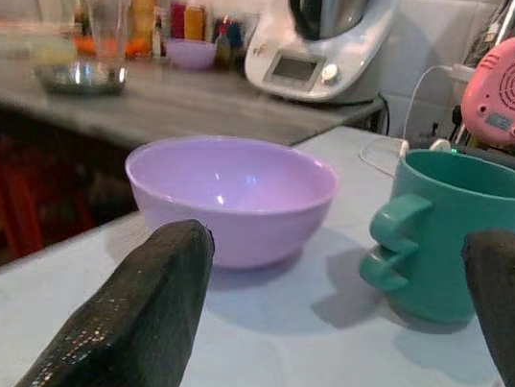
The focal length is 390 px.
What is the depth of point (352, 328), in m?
0.23
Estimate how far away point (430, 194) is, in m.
0.20
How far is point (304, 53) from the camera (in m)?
0.81
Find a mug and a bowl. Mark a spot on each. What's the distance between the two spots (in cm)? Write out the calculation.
Mug: at (454, 231), depth ≈ 19.8 cm
Bowl: at (232, 197), depth ≈ 32.2 cm
Difference across the image ≈ 13.6 cm
Depth difference = 32.2 − 19.8 = 12.4 cm
Total distance = √(difference across the image² + depth difference²) = √(13.6² + 12.4²) = 18.4 cm
